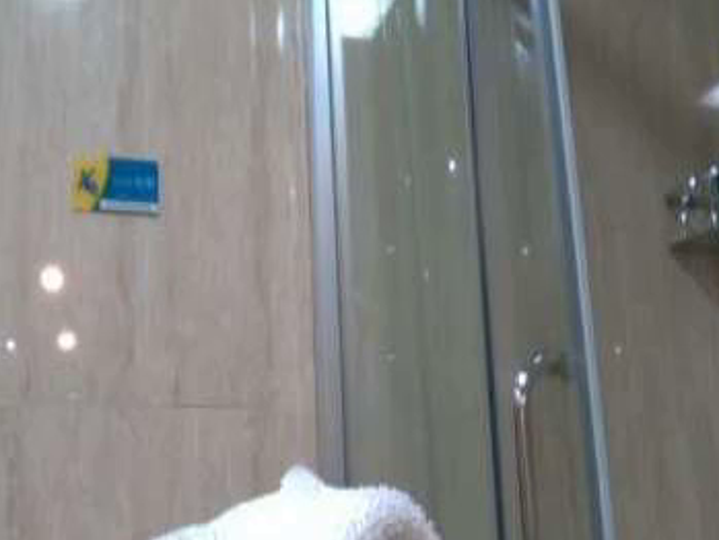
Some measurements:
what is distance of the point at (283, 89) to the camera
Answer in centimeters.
Somewhere near 101.1 centimeters.
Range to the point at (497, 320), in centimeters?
Maybe 60.2 centimeters.
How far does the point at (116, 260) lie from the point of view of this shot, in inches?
Depth: 34.0 inches.
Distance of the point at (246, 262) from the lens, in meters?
0.927 meters, roughly.
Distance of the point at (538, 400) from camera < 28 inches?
yes
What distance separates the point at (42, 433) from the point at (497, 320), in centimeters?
I'd say 55.9 centimeters.
